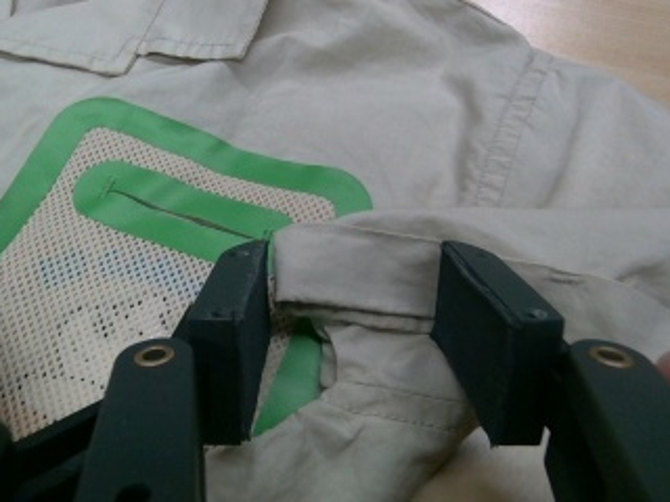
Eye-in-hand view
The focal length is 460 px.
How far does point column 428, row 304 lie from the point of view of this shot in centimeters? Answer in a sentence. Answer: That's 10.8 centimetres.
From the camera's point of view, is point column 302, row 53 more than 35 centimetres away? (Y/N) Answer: N
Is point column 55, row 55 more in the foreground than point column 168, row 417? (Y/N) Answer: N
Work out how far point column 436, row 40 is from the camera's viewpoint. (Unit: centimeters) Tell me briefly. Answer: 16.8 centimetres from the camera.
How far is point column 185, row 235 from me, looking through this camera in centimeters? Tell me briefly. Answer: 12.0 centimetres from the camera.
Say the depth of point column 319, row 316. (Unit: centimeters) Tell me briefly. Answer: Depth: 10.8 centimetres.
